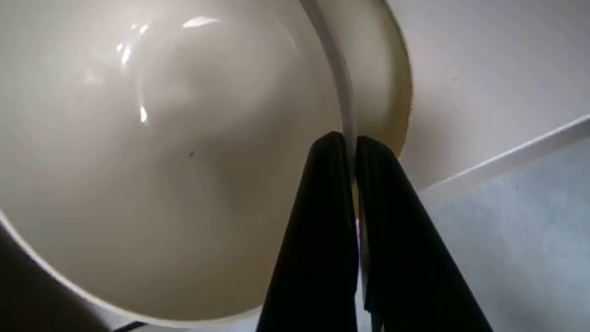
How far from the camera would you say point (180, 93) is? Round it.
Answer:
Roughly 19 centimetres.
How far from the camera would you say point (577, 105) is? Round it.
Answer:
Roughly 18 centimetres.
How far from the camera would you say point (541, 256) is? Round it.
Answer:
Roughly 54 centimetres.
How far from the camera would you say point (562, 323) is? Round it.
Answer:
Roughly 53 centimetres.
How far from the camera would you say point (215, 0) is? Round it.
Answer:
Roughly 17 centimetres.
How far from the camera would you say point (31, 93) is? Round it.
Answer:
Roughly 18 centimetres.
